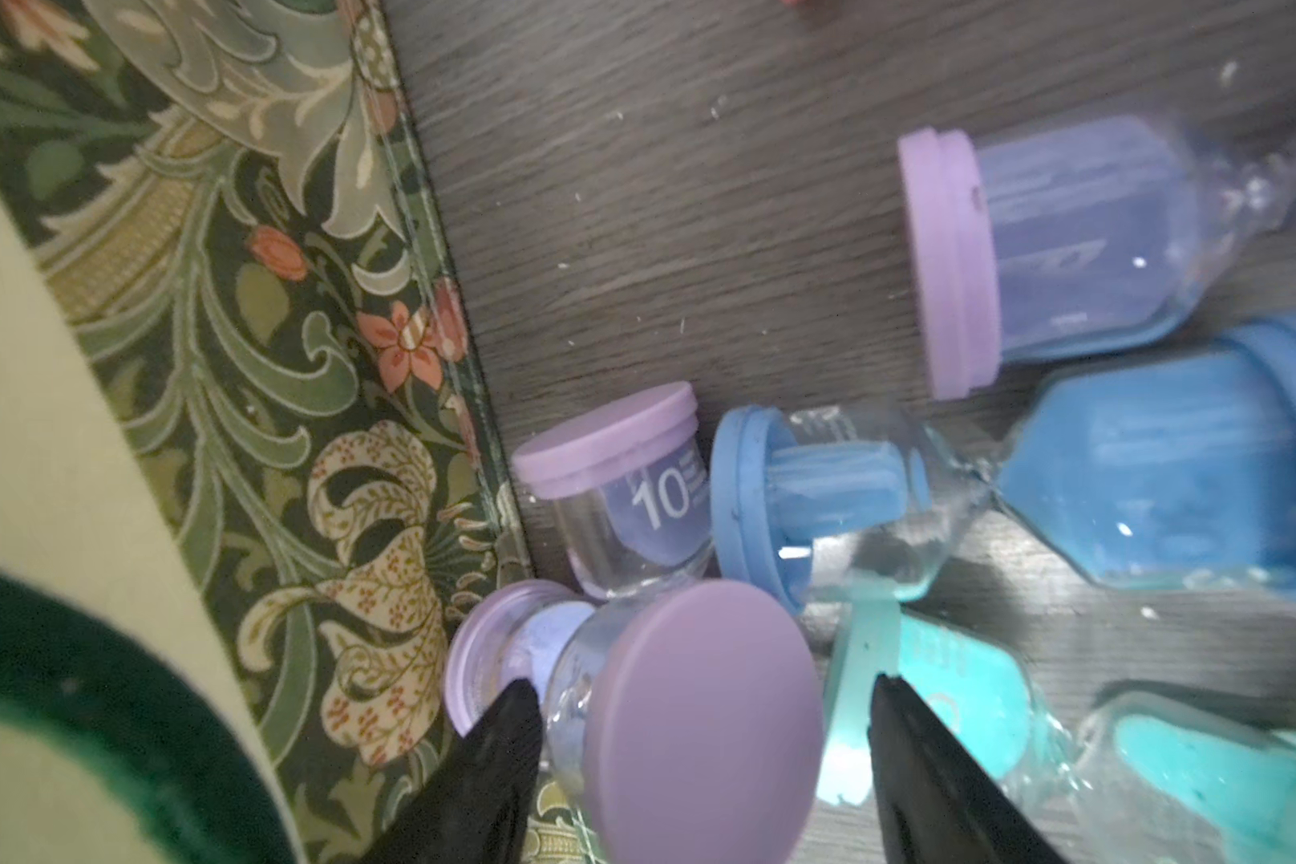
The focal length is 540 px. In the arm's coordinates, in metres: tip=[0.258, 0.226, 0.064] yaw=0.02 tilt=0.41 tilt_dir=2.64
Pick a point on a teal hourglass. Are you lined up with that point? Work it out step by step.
Teal hourglass: pixel (1225, 785)
Going straight down, the gripper lands at: (805, 539)
Gap right in the image ≈ 0.091 m
Gap up in the image ≈ -0.027 m
Image right, in the arm's axes = (cos(yaw), sin(yaw)) = (cos(0.02), sin(0.02)) = (1.000, 0.020)
Image up, in the arm's axes = (-sin(yaw), cos(yaw)) = (-0.020, 1.000)
Move = gap right * image right + gap up * image up = 0.091 * (1.000, 0.020) + (-0.027) * (-0.020, 1.000) = (0.092, -0.025) m
New position = tip + move = (0.258, 0.226) + (0.092, -0.025) = (0.350, 0.201) m
Distance to move = sqrt(0.092^2 + (-0.025)^2) = 0.095 m
Lined up (within 0.02 m)? 0.095 >= 0.02, so no
